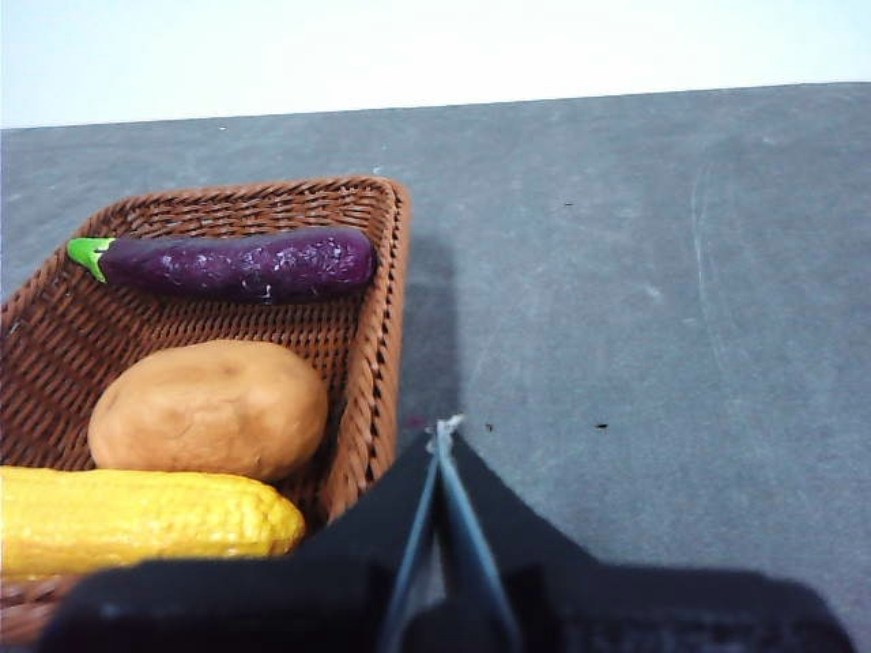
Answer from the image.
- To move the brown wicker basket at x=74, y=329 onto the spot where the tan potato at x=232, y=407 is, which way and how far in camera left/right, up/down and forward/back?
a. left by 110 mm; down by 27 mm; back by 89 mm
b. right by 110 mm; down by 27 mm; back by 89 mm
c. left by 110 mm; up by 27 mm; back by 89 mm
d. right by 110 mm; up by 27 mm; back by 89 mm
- b
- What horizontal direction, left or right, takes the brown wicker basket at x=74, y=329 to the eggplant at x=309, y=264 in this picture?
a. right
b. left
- a
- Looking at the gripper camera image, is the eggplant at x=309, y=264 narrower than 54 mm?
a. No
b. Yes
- b
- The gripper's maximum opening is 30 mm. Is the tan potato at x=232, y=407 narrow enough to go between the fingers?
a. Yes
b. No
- b
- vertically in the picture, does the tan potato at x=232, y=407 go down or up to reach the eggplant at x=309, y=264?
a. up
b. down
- a
